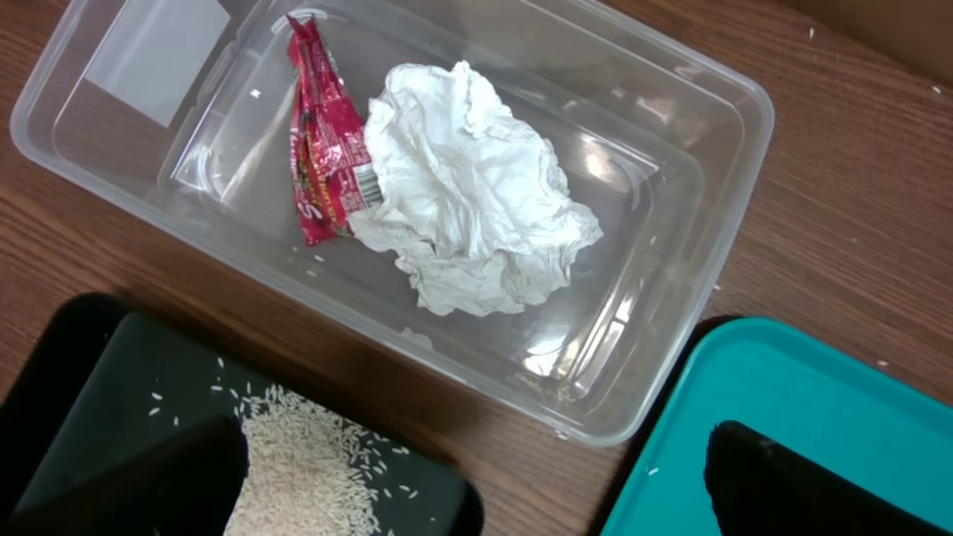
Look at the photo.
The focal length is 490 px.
Query: Is this statement true or false: the white tissue is not to the left of the red wrapper?
Result: true
Query: For the white tissue to have a larger x coordinate than the red wrapper, which way must the x-axis increase across the image: right or left?
Result: right
